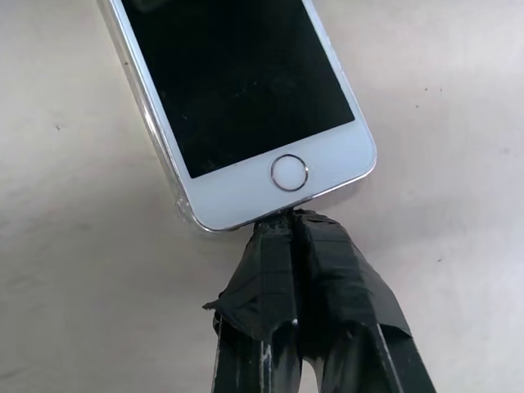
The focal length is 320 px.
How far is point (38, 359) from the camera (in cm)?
8.3
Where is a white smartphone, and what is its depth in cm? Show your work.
Location: (255, 120)
Endpoints: (146, 122), (333, 50)
Apparent size = sqrt((333 - 146)**2 + (122 - 50)**2) = 200 px
Real size ~ 6.3 cm
Depth = focal length * real size / apparent size = 320 * 6.3 / 200 = 10.1 cm
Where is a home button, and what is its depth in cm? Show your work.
Location: (290, 172)
Endpoints: (271, 172), (308, 172)
Apparent size = 308 - 271 = 37 px
Real size ~ 1.1 cm
Depth = focal length * real size / apparent size = 320 * 1.1 / 37 = 9.5 cm
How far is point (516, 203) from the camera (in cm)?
12.5
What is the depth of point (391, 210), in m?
0.112
